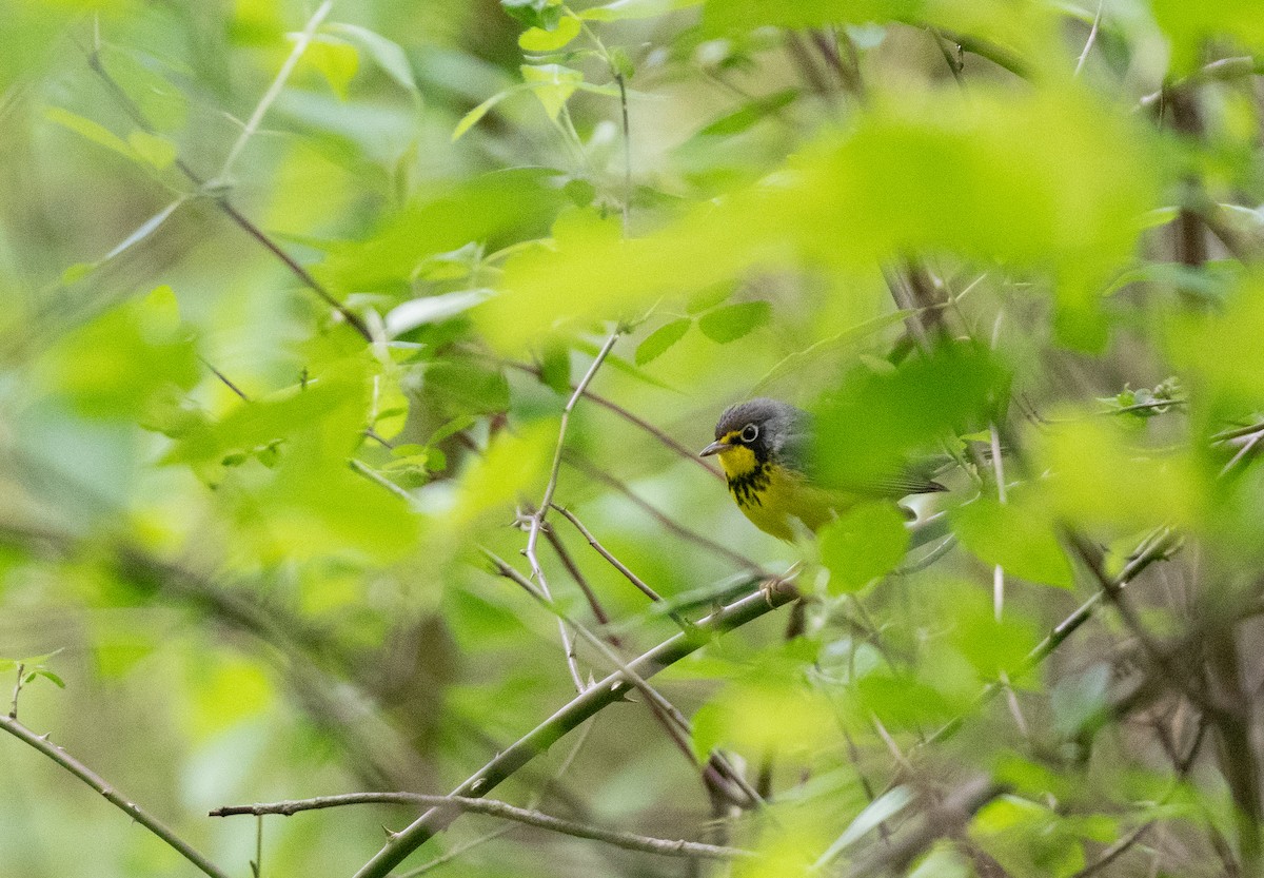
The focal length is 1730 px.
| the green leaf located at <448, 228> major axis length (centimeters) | 9.6 |
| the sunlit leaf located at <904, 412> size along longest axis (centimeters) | 7.8 |
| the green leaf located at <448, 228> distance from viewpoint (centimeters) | 65.7 |
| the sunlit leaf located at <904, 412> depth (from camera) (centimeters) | 65.4 |
